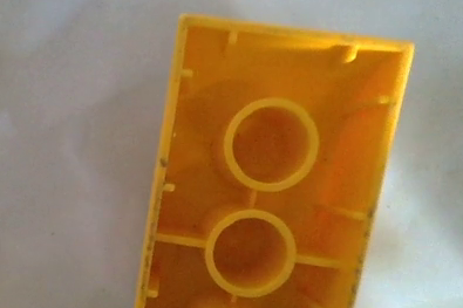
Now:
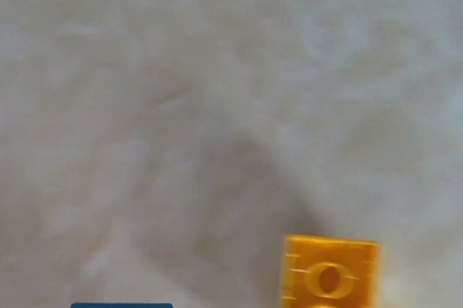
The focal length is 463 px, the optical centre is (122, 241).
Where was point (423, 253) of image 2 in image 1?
[451, 105]
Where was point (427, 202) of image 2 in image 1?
out of view
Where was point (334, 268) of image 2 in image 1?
[286, 116]
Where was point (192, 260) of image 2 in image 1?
out of view
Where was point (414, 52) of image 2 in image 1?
out of view
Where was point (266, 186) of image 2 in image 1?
out of view
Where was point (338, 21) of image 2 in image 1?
out of view
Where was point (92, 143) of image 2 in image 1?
out of view
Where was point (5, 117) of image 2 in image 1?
out of view
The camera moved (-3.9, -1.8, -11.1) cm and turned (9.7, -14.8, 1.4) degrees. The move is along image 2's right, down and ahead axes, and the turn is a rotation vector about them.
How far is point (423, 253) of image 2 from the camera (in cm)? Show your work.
In image 1: (451, 105)
Lens distortion: too large to triangulate
Depth by eye ≈ 17.9 cm
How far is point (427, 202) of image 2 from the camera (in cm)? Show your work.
In image 1: out of view, so can't triangulate
Depth by eye ≈ 17.9 cm
